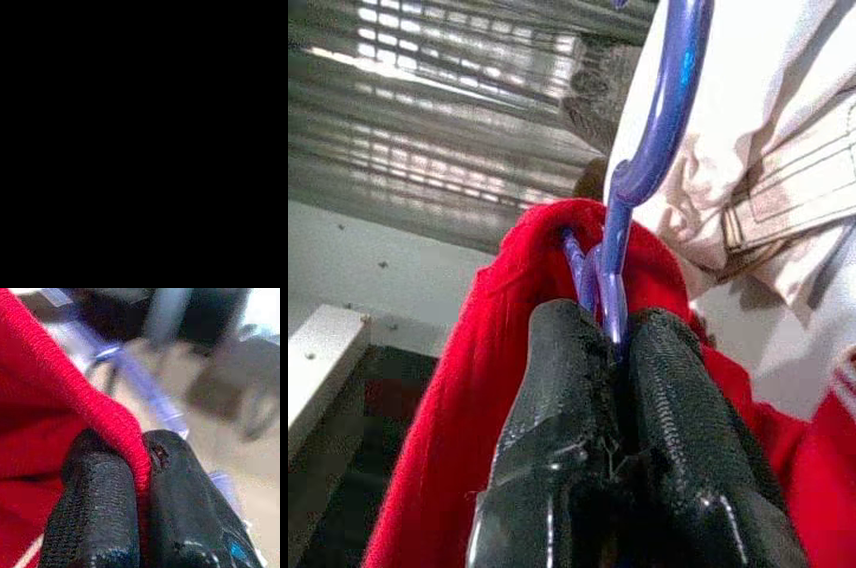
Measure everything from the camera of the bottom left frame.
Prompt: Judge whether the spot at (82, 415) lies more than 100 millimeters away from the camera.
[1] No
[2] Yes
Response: [1]

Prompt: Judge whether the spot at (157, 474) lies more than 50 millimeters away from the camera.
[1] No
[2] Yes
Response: [2]

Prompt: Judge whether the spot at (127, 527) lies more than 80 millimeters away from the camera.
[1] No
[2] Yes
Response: [1]

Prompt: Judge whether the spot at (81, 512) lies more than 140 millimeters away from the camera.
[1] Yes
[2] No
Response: [2]

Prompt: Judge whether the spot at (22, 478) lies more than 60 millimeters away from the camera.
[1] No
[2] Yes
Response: [2]

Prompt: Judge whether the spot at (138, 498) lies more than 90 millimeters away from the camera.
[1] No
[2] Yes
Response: [1]

